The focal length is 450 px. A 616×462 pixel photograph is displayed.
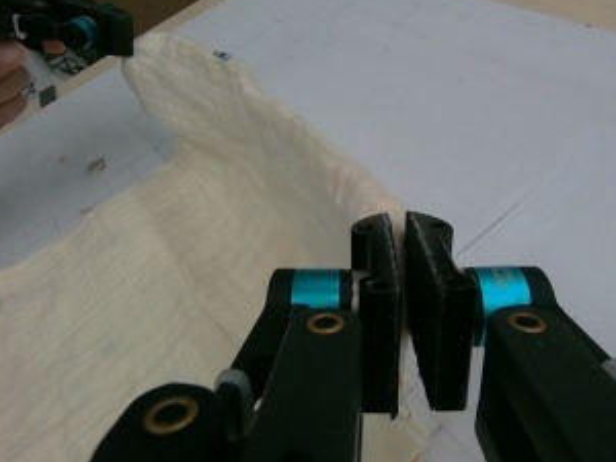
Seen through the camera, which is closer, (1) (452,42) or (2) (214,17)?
(1) (452,42)

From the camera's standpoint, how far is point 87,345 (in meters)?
0.271

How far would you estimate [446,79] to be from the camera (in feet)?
1.014

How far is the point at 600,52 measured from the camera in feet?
0.893

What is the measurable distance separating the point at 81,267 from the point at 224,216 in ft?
0.355

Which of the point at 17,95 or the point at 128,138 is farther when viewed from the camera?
the point at 128,138

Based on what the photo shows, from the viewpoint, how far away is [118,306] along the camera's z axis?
0.924 ft

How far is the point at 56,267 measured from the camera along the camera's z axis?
0.329m

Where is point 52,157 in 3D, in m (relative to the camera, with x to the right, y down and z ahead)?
(-0.235, -0.069, 0.437)

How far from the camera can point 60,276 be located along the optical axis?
321 millimetres

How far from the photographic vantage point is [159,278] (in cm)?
28.5

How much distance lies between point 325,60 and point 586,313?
0.289 m

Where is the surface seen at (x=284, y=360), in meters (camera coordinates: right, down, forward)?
(-0.003, 0.017, 0.061)

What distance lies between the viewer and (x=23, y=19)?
27.3cm

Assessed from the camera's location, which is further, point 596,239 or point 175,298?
point 175,298

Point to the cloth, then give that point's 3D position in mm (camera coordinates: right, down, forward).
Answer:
(183, 226), at (-82, -3, 307)

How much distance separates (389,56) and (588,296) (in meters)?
0.244

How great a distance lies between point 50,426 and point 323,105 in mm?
263
